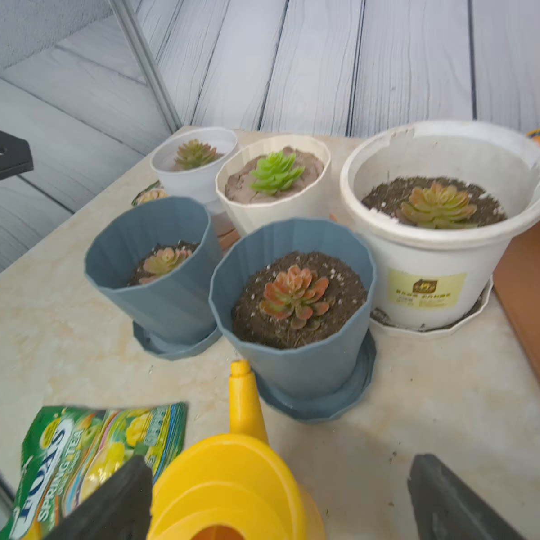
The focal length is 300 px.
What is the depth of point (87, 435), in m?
0.306
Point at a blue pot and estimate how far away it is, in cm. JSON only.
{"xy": [168, 304], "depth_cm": 29.9}
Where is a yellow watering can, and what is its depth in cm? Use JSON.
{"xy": [227, 492], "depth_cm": 16.5}
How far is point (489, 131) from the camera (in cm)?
28.2
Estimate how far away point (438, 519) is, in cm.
7.7
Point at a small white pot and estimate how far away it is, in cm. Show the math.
Position in the image: (438, 267)
Edge pixels: (357, 148), (499, 259)
Size in pixels = √((499 − 357)² + (259 − 148)²) = 180 px
Actual size ≈ 15.6 cm
Depth = focal length × actual size / size in pixels = 300 × 15.6 / 180 = 26.0 cm
